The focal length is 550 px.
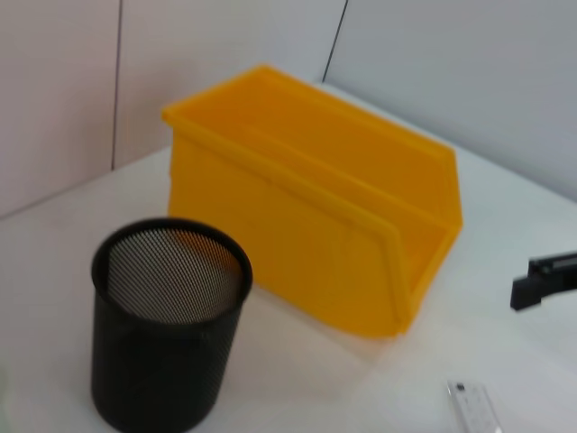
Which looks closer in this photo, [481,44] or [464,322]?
[464,322]

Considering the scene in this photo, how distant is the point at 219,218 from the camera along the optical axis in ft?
1.368

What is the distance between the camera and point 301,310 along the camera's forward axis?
1.404ft

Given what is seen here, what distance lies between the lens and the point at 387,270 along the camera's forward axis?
0.355m

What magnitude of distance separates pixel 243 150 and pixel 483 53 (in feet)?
1.473

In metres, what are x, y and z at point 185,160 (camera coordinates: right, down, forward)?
(-0.071, -0.043, 0.402)

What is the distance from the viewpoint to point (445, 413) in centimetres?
38.4

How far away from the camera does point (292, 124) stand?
19.01 inches

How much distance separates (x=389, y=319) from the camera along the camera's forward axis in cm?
37.9

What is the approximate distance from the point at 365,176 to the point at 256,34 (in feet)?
0.755

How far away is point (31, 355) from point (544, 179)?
0.623m

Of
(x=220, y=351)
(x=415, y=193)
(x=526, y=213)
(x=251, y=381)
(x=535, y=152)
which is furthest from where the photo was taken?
(x=535, y=152)

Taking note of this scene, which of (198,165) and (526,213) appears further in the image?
(526,213)

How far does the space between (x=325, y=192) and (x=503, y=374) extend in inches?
8.34

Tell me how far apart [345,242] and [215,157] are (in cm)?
10.8

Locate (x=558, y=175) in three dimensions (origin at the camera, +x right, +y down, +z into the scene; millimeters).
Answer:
(347, -55, 697)

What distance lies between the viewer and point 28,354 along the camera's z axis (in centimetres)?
34.6

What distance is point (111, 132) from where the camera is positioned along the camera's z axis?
48.5cm

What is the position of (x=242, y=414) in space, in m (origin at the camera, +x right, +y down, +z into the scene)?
(-0.025, 0.123, 0.348)

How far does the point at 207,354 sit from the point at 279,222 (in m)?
0.123

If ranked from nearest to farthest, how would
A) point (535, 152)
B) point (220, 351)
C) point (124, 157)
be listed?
point (220, 351) < point (124, 157) < point (535, 152)

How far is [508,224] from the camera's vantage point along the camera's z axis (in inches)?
23.66

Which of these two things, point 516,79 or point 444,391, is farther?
point 516,79
